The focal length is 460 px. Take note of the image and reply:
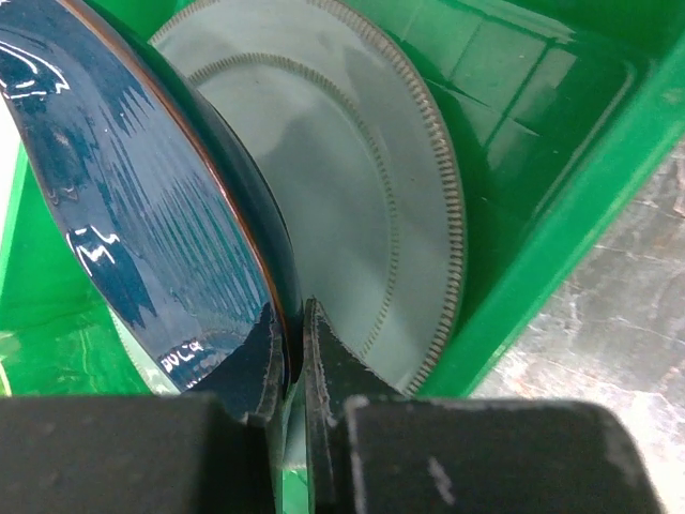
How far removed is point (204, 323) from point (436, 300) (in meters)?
0.085

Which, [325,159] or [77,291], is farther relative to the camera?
[77,291]

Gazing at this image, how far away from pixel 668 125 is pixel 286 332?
9.3 centimetres

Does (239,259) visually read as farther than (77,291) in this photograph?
No

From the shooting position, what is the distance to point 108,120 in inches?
5.49

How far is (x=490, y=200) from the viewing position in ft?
0.584

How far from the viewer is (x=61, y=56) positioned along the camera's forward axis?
130 mm

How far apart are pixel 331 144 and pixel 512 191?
0.235 ft

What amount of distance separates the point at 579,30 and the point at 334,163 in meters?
0.094

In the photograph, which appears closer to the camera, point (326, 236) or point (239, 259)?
point (239, 259)

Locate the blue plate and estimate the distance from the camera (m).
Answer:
(137,214), 0.159 m

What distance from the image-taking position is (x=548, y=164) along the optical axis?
167mm

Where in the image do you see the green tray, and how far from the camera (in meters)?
(587, 182), 0.109 meters

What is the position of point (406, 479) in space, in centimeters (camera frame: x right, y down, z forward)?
(0.4, 1.5, 3.1)

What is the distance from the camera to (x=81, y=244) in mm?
183

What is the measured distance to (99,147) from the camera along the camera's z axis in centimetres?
15.0

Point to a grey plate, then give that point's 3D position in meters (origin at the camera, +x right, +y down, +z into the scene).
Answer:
[373, 203], at (0.011, -0.021, 0.183)

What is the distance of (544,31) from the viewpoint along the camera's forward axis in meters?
0.163

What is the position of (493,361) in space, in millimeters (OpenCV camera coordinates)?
(39, 27, 123)

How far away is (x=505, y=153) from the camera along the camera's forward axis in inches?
6.83
